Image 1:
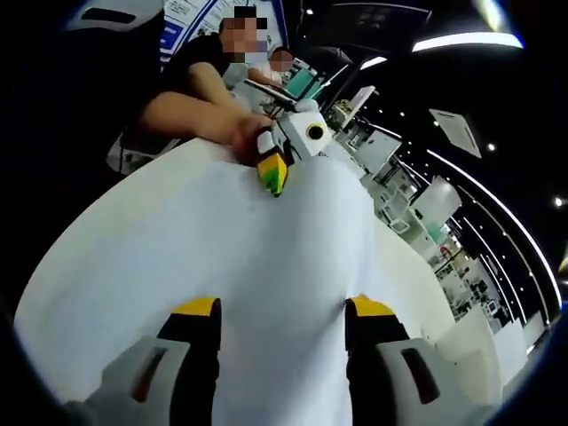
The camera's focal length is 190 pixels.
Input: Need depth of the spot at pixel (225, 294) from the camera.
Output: 13.6cm
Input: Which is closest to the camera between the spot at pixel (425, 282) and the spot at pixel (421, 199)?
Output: The spot at pixel (425, 282)
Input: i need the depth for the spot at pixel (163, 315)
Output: 9.6cm
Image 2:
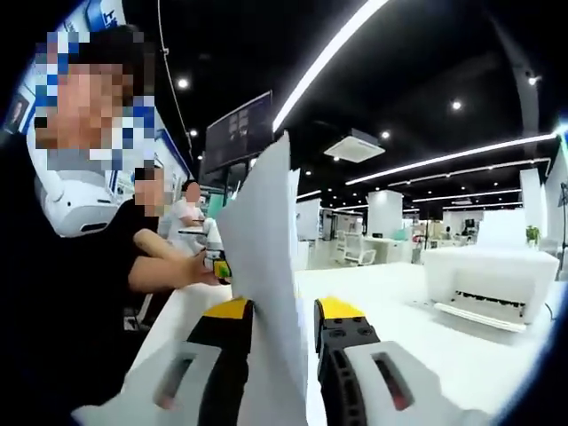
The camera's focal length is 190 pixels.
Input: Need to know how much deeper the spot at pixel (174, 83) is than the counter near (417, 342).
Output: 176.7cm
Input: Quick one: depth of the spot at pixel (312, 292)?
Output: 50.5cm
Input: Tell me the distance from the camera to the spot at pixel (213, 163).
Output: 109.3cm
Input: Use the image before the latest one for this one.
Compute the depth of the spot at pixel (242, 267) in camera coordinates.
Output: 15.4cm
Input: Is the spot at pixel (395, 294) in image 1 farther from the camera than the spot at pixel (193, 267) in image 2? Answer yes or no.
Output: No
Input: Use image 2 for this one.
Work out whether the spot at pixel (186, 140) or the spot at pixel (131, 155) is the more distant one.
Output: The spot at pixel (186, 140)
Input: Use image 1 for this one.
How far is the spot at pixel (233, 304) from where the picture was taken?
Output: 12.9cm
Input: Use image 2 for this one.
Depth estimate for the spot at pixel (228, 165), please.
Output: 100.4cm
